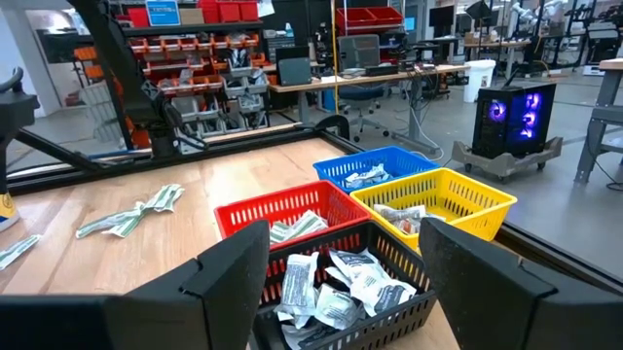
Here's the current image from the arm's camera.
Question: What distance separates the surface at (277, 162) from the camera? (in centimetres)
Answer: 66.5 centimetres.

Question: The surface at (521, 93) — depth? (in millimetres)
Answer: 2145 millimetres.

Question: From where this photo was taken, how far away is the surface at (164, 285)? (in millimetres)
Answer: 62 millimetres.

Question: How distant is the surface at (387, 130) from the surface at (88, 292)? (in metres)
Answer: 3.299 metres.

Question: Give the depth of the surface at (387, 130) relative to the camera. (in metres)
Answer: 3.400 metres.

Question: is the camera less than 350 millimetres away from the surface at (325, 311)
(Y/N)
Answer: Y.

